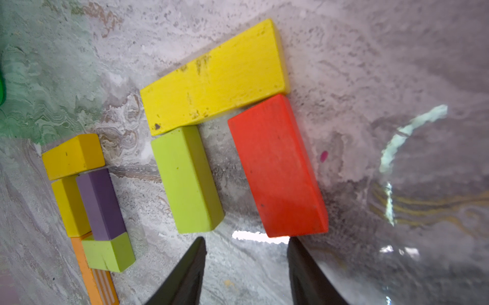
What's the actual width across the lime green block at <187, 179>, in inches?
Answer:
The lime green block at <187, 179>: about 1.3 inches.
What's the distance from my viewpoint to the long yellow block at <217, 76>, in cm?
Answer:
About 8.4 centimeters.
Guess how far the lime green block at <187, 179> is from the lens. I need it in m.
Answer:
Close to 0.103 meters.
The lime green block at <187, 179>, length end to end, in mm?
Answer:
I'd guess 60 millimeters.
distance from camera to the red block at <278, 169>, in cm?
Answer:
It's about 7.8 centimeters away.
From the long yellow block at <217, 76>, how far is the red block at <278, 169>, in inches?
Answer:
My estimate is 2.0 inches.
